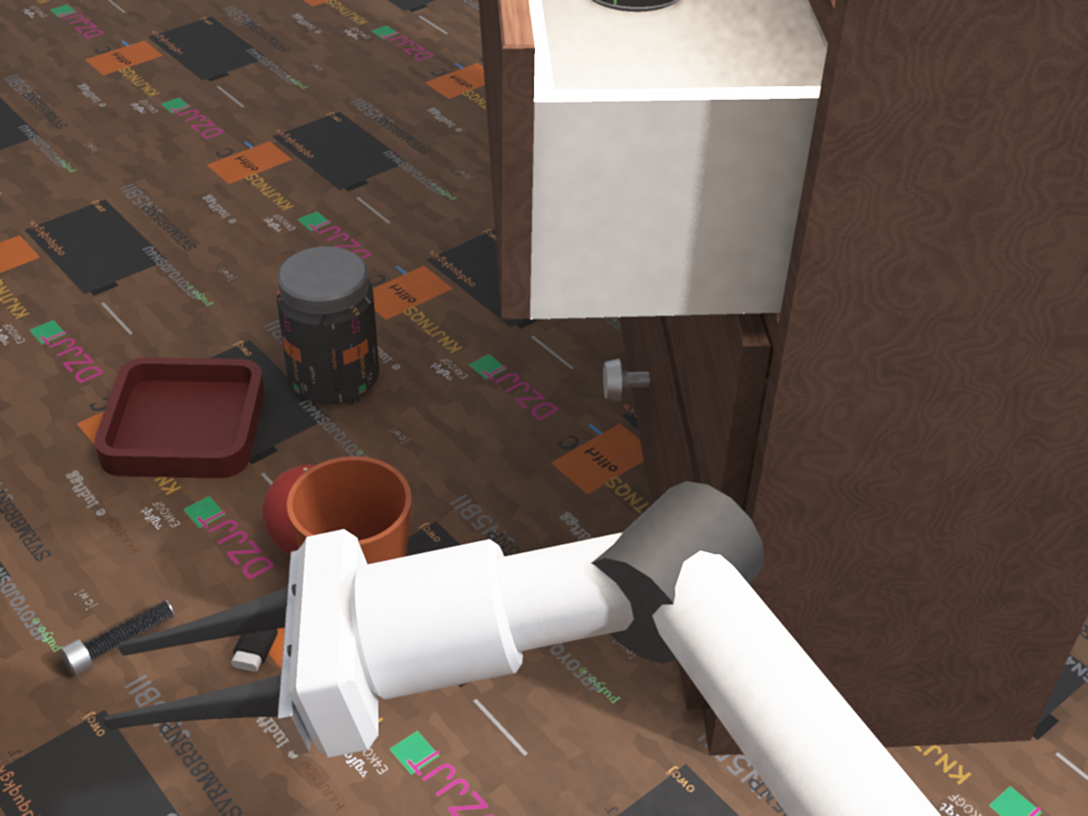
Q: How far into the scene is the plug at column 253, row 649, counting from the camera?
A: Close to 0.811 metres.
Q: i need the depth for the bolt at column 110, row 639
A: Roughly 0.814 metres from the viewpoint.
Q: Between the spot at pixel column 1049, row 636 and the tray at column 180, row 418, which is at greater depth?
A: The tray at column 180, row 418, it's more distant.
